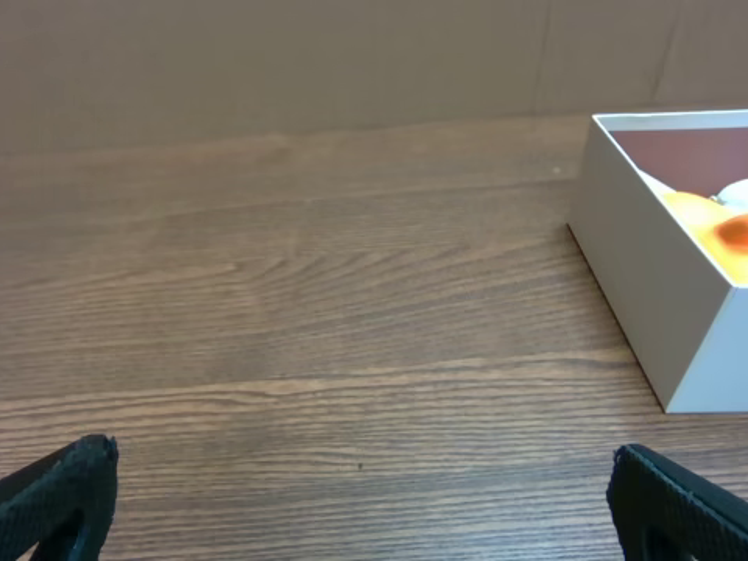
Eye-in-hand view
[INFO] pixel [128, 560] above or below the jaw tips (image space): Below.
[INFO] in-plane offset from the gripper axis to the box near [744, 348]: Right: 18.2 cm, then down: 6.3 cm.
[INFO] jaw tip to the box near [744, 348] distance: 23.4 cm.
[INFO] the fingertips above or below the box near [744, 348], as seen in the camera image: Below.
